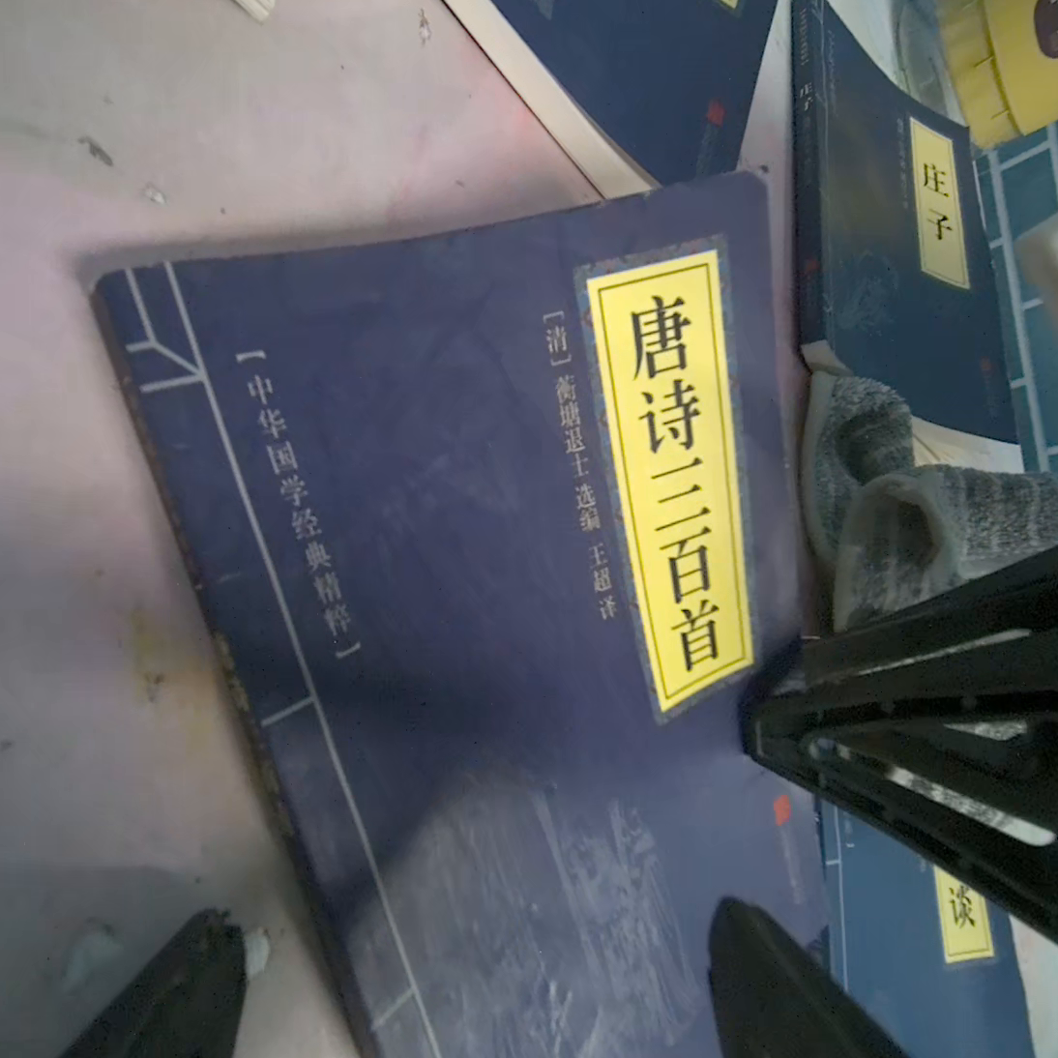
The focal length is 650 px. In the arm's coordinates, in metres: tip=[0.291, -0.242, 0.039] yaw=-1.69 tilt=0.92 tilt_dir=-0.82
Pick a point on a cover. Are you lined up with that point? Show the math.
Cover: pixel (482, 984)
Spot straight below the gripper: (393, 883)
Gap right in the image ≈ 0.020 m
Gap up in the image ≈ -0.020 m
Image right, in the arm's axes = (cos(yaw), sin(yaw)) = (cos(-1.69), sin(-1.69)) = (-0.119, -0.993)
Image up, in the arm's axes = (-sin(yaw), cos(yaw)) = (0.993, -0.119)
Move = gap right * image right + gap up * image up = 0.020 * (-0.119, -0.993) + (-0.020) * (0.993, -0.119) = (-0.022, -0.017) m
New position = tip + move = (0.291, -0.242) + (-0.022, -0.017) = (0.269, -0.259) m
Distance to move = sqrt((-0.022)^2 + (-0.017)^2) = 0.028 m
Lined up (within 0.02 m)? 0.028 >= 0.02, so no
